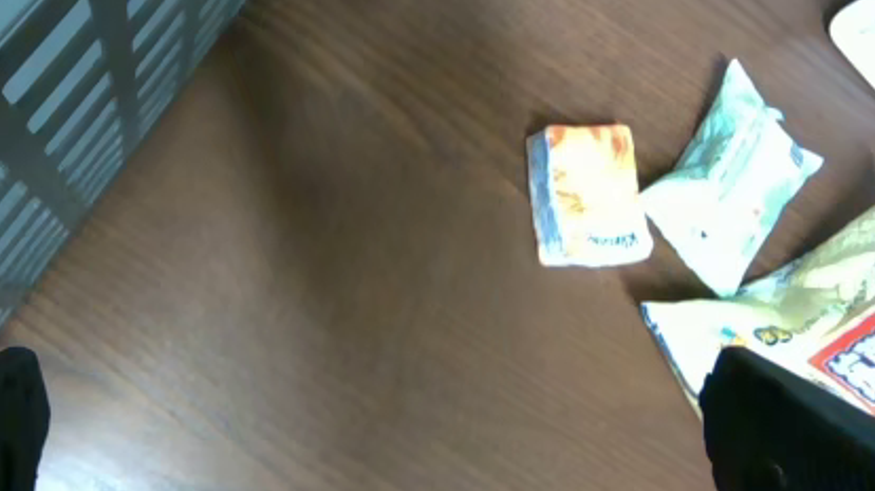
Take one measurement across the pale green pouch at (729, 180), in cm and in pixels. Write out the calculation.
True size ≈ 10.3 cm
Edges: (678, 255), (777, 110)
Size in pixels = √((777 - 678)² + (255 - 110)²) = 176 px
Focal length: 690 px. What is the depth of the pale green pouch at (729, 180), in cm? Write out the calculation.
Depth = focal length × true size / size in pixels = 690 × 10.3 / 176 = 40.4 cm
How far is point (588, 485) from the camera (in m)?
0.348
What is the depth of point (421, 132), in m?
0.382
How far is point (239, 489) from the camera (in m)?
0.313
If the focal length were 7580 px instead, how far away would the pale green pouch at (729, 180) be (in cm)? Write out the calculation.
Depth = focal length × true size / size in pixels = 7580 × 10.3 / 176 = 443.6 cm
